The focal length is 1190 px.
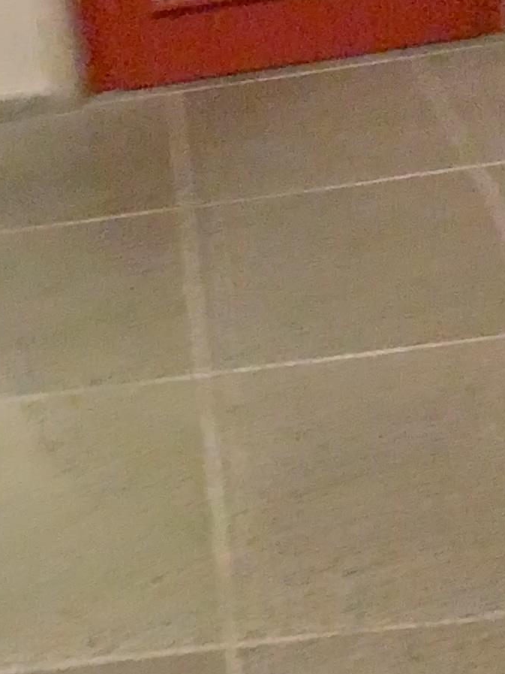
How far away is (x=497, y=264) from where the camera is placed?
2526mm

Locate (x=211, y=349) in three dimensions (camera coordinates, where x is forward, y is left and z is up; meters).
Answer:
(2.36, 0.08, -0.02)

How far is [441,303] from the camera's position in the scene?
2.42 meters

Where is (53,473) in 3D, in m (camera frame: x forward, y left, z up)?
(2.09, 0.35, -0.24)

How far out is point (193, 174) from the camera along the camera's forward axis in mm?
2995

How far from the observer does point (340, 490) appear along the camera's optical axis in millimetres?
1992

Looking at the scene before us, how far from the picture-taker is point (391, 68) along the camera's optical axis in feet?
11.2

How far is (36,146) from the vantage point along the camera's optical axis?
3.23 metres

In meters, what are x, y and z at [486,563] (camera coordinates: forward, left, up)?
(1.82, -0.35, -0.34)

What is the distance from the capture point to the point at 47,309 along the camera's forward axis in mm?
2536

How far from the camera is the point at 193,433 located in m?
2.15

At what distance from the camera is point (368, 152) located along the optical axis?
3008 millimetres
